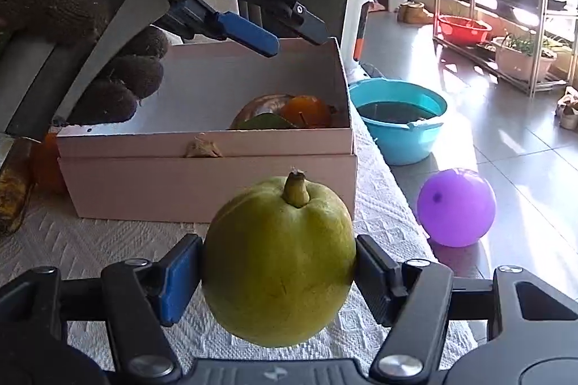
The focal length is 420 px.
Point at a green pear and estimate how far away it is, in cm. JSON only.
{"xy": [280, 248], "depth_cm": 10.5}
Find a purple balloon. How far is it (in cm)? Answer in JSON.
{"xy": [455, 206], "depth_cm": 88.6}
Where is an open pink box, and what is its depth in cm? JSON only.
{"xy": [213, 180], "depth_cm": 26.0}
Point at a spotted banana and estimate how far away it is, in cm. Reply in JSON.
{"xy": [7, 202], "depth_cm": 24.9}
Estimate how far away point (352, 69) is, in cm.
161.8
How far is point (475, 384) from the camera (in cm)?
5.0
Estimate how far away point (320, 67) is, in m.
0.413
